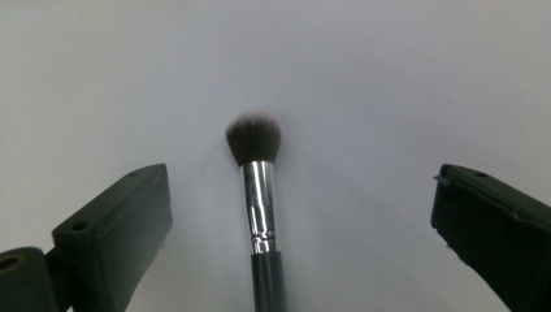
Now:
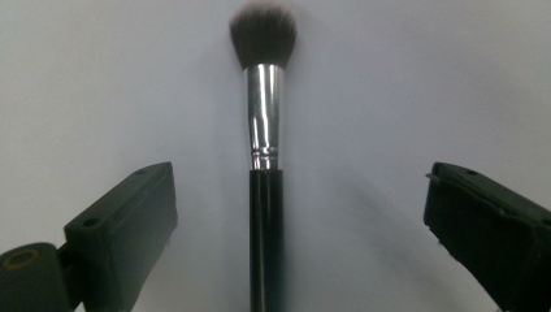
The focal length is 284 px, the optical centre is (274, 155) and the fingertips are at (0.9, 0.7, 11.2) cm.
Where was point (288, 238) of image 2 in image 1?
out of view
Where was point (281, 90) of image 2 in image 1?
[272, 181]
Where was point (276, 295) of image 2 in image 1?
out of view
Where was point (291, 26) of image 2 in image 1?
[276, 130]
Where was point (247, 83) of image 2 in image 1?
[244, 178]
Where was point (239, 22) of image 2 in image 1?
[234, 130]
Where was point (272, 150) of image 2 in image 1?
[269, 234]
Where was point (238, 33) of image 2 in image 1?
[233, 138]
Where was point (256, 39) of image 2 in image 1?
[249, 142]
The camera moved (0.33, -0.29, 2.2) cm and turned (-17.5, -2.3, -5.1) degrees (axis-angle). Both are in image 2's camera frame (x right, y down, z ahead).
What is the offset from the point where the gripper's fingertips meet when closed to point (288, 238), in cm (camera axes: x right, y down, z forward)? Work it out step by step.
Same point in image 1: out of view, so can't triangulate
Depth ~ 14.5 cm
Right of the camera = (x - centre x) * depth / focal length = (288 - 274) * 14.5 / 284 = 0.7 cm
Down from the camera = (y - centre y) * depth / focal length = (238 - 155) * 14.5 / 284 = 4.2 cm
Offset = (right, down, depth) - fingertips = (0.7, 4.2, 14.5) - (0.9, 0.7, 11.2) = (-0.2, 3.5, 3.3) cm
Between the fingers? no
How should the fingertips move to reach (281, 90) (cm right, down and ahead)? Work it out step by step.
Same point in image 1: (272, 181)
Lens distortion: small
Without the rotation = (272, 181) rotated by (17.5, 2.3, 5.1) degrees = (285, 94)
Parallax in x = 285 - 281 = 4 px, too small to triangulate
Depth ~ 13.9 cm
Right of the camera = (x - centre x) * depth / focal length = (281 - 274) * 13.9 / 284 = 0.3 cm
Down from the camera = (y - centre y) * depth / focal length = (90 - 155) * 13.9 / 284 = -3.2 cm
Offset = (right, down, depth) - fingertips = (0.3, -3.2, 13.9) - (0.9, 0.7, 11.2) = (-0.6, -3.9, 2.7) cm
Between the fingers? no
